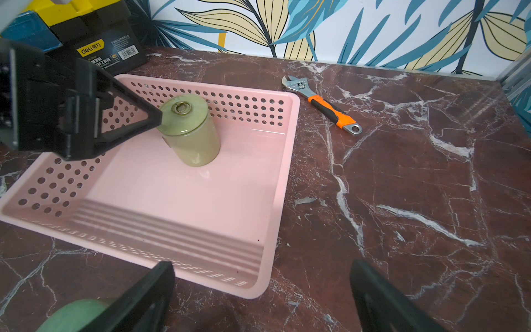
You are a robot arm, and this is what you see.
For pointing at the wrench located at (x=321, y=105), the required shift in the wrist image is up.
In the gripper's forward direction, the gap from the tips to the wrench located at (x=321, y=105) measures 32.0 centimetres.
Compared with the fingertips, the wrench located at (x=321, y=105) sits off to the side by 11.9 centimetres right.
